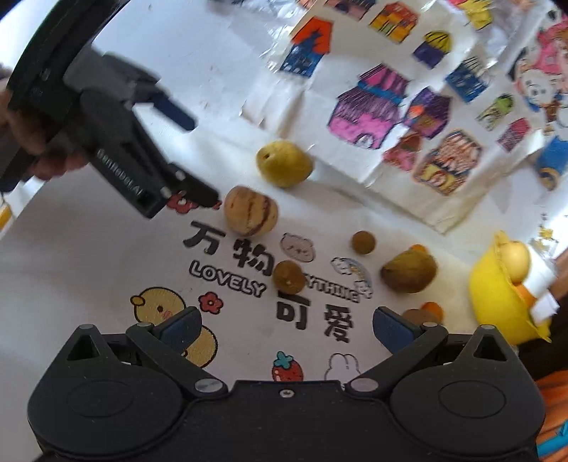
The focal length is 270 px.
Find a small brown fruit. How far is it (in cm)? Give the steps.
Location: (288, 276)
Endpoints: (280, 262), (297, 294)
Span in pixels = √((297 − 280)² + (294 − 262)²) = 36 px
True span ≈ 3.1 cm
Distance from the camera = focal length × true span / span in pixels = 270 × 3.1 / 36 = 23.2 cm
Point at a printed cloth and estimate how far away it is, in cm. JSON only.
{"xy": [106, 269], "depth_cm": 16.8}
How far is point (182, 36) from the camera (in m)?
0.228
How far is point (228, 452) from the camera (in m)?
0.036
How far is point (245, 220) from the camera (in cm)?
22.1
